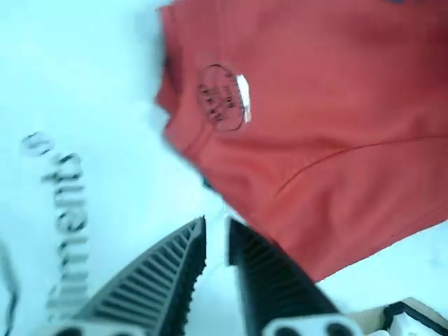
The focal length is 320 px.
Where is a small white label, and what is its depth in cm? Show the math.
Pixel: (243, 98)
Endpoints: (240, 74), (249, 120)
Apparent span = sqrt((249 - 240)^2 + (120 - 74)^2) = 47 px
True span ≈ 2.8 cm
Distance from the camera = focal length * true span / apparent span = 320 * 2.8 / 47 = 19.1 cm
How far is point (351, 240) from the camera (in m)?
0.229
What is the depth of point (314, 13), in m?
0.176
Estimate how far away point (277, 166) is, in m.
0.207
